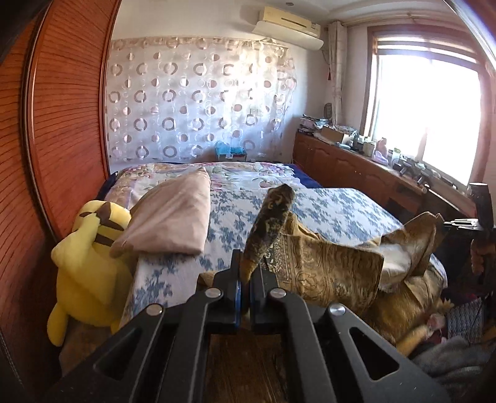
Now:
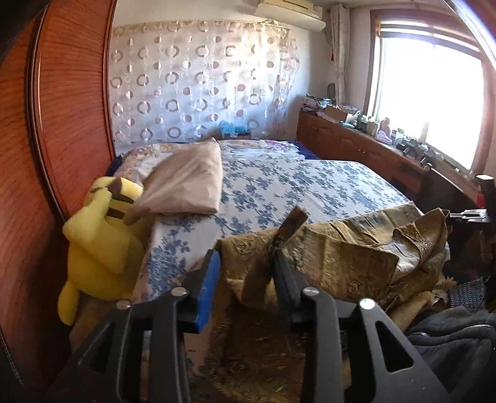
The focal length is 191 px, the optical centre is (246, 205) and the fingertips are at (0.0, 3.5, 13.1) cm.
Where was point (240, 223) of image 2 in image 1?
[225, 265]
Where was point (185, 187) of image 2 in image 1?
[170, 225]
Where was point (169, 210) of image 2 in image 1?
[152, 249]
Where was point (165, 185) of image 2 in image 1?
[149, 221]
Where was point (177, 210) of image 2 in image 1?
[161, 249]
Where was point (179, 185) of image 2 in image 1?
[164, 222]
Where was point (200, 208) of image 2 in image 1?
[184, 249]
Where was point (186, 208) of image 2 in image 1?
[170, 248]
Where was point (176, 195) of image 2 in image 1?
[160, 234]
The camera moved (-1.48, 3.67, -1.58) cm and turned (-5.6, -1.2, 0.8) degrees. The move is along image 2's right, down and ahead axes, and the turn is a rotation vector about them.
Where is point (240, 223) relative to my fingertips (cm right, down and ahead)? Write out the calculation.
In image 1: (225, 265)
Lens distortion: too large to triangulate
Estimated depth ≈ 31.2 cm
Right of the camera = (x - centre x) * depth / focal length = (240 - 246) * 31.2 / 191 = -1.0 cm
Down from the camera = (y - centre y) * depth / focal length = (223 - 205) * 31.2 / 191 = 2.9 cm
Offset = (right, down, depth) - fingertips = (-1.0, 2.9, 31.2) - (0.0, 3.5, 13.1) = (-1.0, -0.6, 18.1) cm
Would closing now pinch that exact spot? no
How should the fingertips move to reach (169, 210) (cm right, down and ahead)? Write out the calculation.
In image 1: (152, 249)
Lens distortion: too large to triangulate
Estimated depth ≈ 29.7 cm
Right of the camera ≈ -12.7 cm
Down from the camera ≈ 0.8 cm
Offset = (right, down, depth) - fingertips = (-12.7, 0.8, 29.7) - (0.0, 3.5, 13.1) = (-12.7, -2.7, 16.6) cm
Would closing now pinch that exact spot? no
